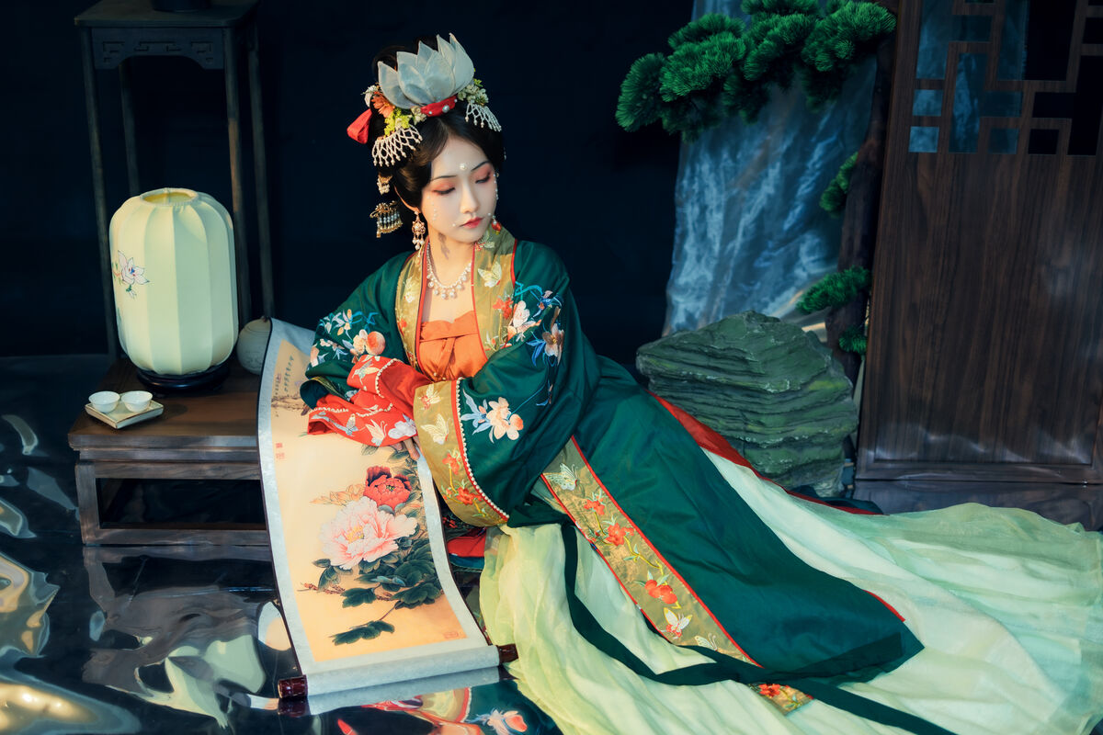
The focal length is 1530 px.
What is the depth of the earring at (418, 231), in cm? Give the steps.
Edge pixels: (418, 212), (418, 250)
Real span ≈ 6.2 cm
Span in the image = 250 - 212 = 38 px
Depth = focal length × real span / span in the image = 1530 × 6.2 / 38 = 249.6 cm
